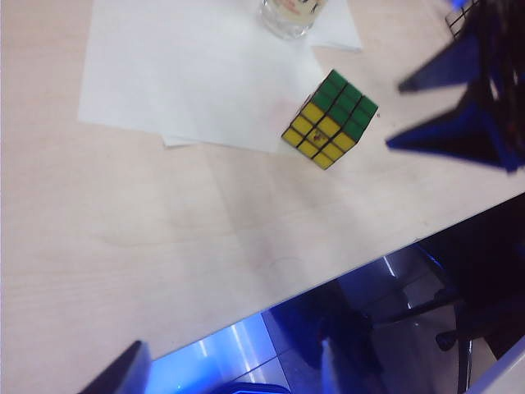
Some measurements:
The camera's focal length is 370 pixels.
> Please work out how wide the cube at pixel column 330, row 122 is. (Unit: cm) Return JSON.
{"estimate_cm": 7.8}
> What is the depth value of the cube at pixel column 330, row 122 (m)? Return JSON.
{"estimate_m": 0.329}
